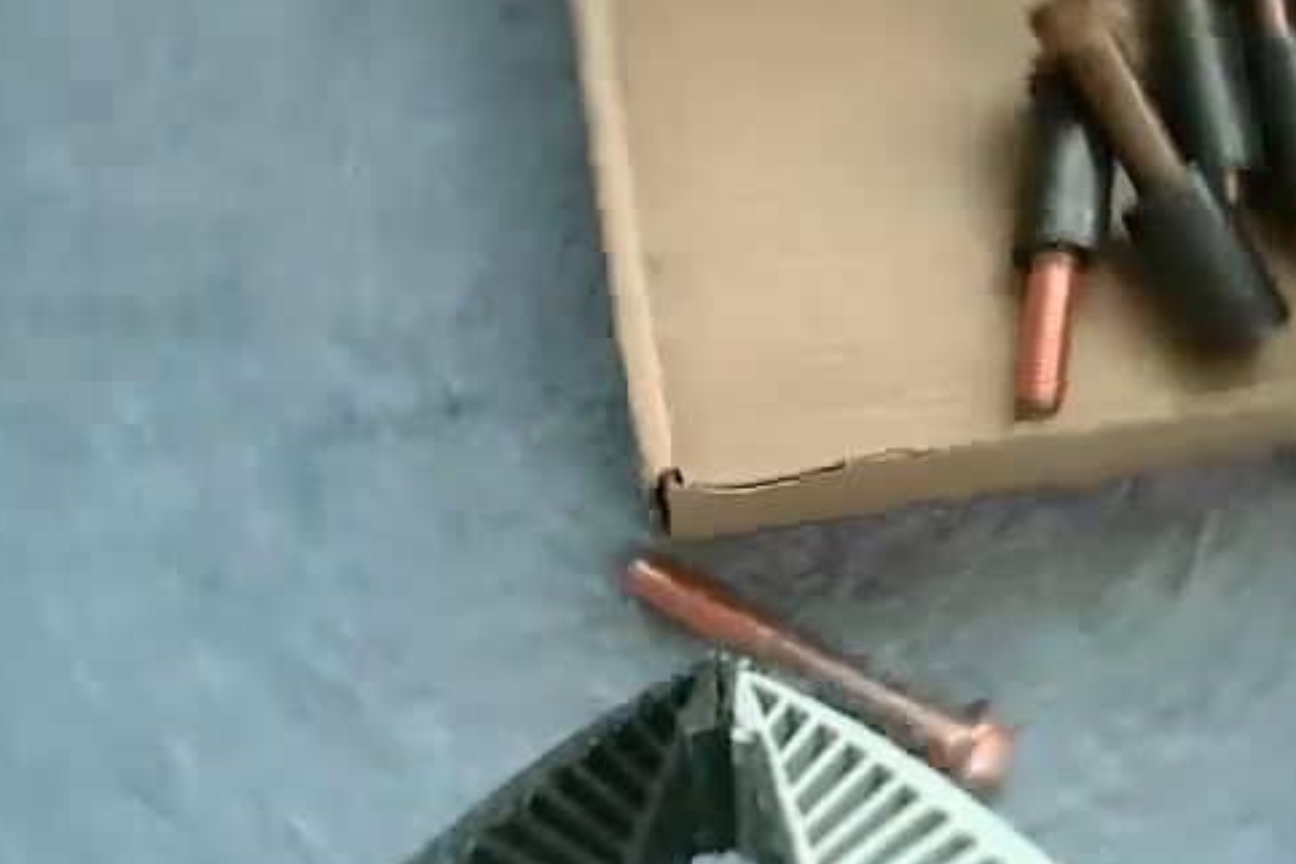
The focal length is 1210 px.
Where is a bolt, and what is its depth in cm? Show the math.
Location: (817, 666)
Edge pixels: (639, 558), (1006, 764)
Apparent size = √((1006 - 639)² + (764 - 558)²) = 421 px
True size ≈ 7.8 cm
Distance from the camera = focal length × true size / apparent size = 1210 × 7.8 / 421 = 22.4 cm
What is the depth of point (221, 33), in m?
0.250
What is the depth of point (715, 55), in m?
0.249
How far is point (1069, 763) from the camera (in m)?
0.222
